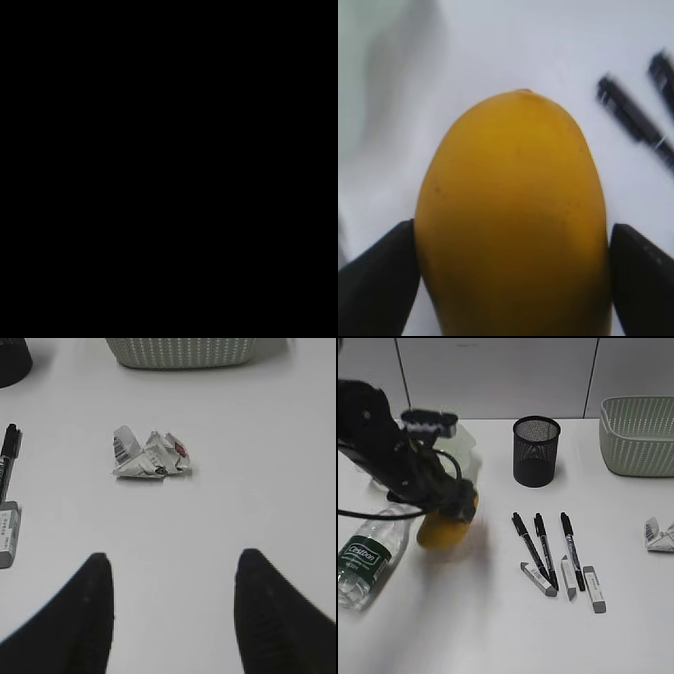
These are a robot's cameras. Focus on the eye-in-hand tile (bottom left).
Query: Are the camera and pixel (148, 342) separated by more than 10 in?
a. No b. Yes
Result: b
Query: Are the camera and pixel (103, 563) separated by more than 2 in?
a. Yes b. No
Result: a
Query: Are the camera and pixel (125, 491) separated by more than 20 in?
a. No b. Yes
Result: a
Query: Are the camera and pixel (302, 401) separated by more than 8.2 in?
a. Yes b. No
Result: a
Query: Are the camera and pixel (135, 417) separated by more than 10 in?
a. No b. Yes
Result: b
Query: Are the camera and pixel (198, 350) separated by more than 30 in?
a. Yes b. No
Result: b
